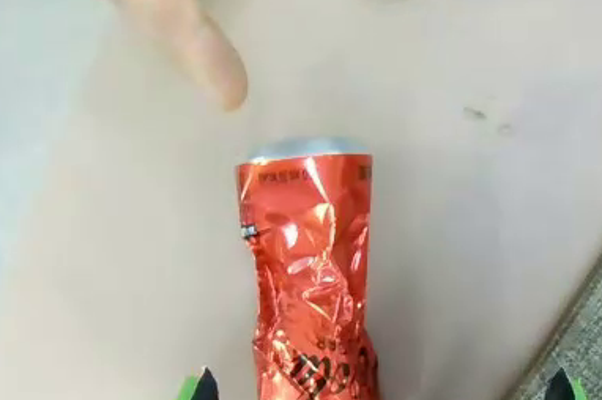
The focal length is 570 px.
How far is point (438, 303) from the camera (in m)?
0.240
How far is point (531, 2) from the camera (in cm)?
21.9
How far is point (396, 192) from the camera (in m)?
0.236
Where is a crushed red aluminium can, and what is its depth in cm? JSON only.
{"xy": [304, 189], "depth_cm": 18.8}
